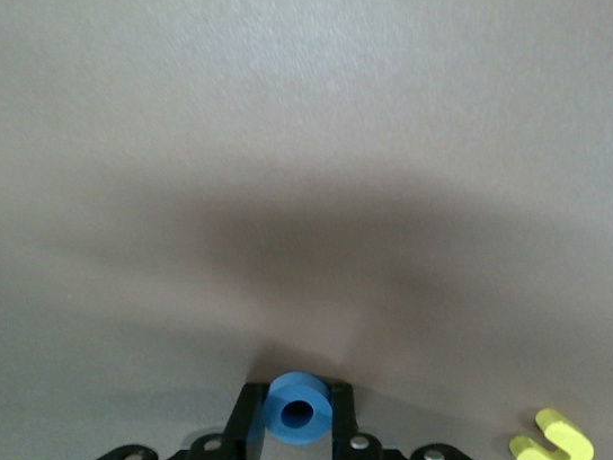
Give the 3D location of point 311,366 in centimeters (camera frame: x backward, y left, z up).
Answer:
(-15.5, -0.2, -4.9)

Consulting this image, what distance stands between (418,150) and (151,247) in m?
0.092

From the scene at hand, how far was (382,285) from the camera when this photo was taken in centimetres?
14.7

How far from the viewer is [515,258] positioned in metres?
0.143

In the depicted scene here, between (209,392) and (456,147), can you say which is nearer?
(456,147)

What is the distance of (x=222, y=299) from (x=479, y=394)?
99mm

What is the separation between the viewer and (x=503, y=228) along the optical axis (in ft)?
0.463

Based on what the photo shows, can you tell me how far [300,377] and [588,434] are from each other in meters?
0.113

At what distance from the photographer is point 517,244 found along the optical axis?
0.466 feet

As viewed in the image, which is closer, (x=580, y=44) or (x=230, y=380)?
(x=580, y=44)

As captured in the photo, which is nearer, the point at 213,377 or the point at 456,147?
the point at 456,147

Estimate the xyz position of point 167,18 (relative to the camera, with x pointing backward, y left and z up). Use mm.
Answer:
(-129, 40, 61)

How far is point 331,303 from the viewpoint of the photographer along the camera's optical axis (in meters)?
0.149

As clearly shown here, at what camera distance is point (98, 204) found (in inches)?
5.63

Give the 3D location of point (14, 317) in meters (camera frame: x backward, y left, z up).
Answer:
(-0.154, 0.101, -0.030)

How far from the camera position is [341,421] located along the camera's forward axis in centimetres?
13.0

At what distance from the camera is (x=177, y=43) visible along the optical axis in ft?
0.429

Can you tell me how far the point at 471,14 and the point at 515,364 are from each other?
118 mm

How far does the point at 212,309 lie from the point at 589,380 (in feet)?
0.456

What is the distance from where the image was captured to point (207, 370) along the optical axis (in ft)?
0.513

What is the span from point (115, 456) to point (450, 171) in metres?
0.124
